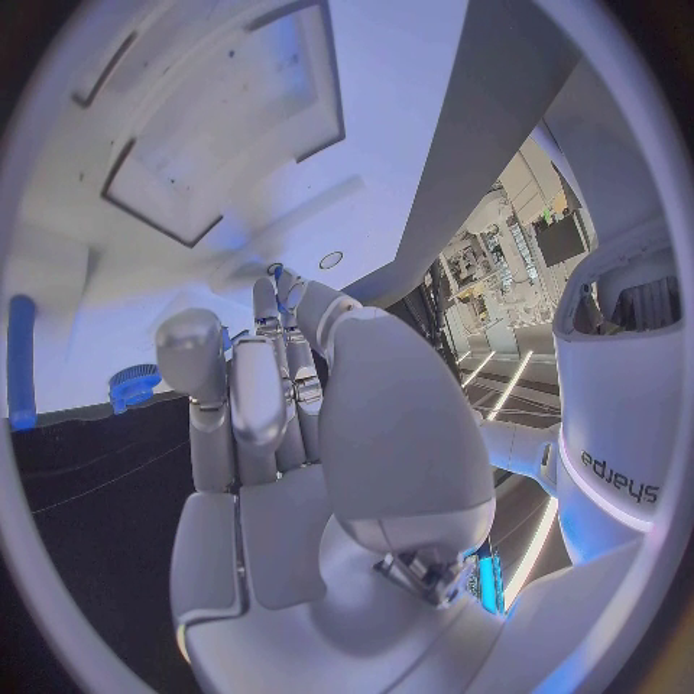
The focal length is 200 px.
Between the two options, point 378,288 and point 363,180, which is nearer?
point 363,180

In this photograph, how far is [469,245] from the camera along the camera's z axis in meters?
2.861

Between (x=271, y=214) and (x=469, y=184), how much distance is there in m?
0.201

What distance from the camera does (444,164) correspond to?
0.372ft

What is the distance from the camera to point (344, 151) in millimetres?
76

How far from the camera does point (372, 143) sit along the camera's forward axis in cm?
7.8

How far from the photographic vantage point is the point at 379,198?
12.3 cm

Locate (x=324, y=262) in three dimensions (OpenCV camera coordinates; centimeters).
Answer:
(-1.4, -5.9, 16.5)

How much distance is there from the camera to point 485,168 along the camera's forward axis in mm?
132

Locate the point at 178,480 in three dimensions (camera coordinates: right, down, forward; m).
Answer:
(-0.662, 0.442, 0.559)

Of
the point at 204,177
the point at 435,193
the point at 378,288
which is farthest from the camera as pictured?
the point at 378,288

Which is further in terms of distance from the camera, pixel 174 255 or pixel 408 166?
pixel 408 166

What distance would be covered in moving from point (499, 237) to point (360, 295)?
278.2 centimetres

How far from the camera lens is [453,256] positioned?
9.811 ft

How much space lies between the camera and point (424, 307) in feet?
2.410

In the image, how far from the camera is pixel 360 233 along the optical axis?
154mm

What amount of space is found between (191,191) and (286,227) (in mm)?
65

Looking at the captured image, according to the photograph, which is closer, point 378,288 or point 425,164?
point 425,164

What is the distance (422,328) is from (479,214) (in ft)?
6.830

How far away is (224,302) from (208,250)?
2.22 inches

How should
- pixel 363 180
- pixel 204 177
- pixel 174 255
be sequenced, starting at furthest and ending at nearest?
pixel 363 180 > pixel 174 255 > pixel 204 177

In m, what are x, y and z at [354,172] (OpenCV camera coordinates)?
(0.008, -0.077, 0.091)

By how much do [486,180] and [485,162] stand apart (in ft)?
0.131
